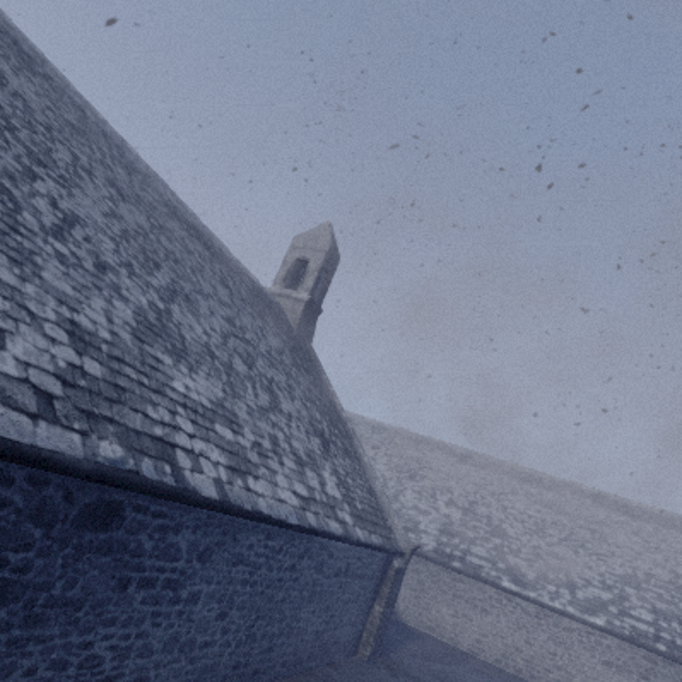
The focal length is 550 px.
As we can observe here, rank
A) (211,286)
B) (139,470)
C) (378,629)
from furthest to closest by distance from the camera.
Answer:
(378,629) > (211,286) > (139,470)

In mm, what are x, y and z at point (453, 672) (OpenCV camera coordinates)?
(3615, 10597, 17733)

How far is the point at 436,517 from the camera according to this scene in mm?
26679

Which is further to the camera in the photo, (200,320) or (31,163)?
(200,320)

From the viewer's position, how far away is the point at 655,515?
27.5 m

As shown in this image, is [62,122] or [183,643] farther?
[62,122]

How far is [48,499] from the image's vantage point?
5239 mm

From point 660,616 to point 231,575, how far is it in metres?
20.9

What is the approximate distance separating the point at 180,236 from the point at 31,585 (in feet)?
29.0

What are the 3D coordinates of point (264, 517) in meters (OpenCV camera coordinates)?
(-1.19, 2.72, 8.57)

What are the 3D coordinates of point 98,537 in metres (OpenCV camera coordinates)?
(-2.57, 2.08, 5.90)

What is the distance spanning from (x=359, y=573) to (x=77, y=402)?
10184mm

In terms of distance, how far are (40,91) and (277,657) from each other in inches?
446

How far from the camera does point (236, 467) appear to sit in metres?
8.55

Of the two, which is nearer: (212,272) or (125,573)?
(125,573)

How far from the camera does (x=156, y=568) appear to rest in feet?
22.5

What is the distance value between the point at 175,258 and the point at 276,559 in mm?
6170

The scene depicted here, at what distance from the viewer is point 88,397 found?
5.92 meters

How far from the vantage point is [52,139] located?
893 cm

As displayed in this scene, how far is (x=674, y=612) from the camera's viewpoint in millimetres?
21949

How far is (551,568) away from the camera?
24.0m

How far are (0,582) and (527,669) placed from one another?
73.4 ft

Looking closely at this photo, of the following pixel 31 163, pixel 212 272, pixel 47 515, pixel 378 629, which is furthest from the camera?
pixel 378 629
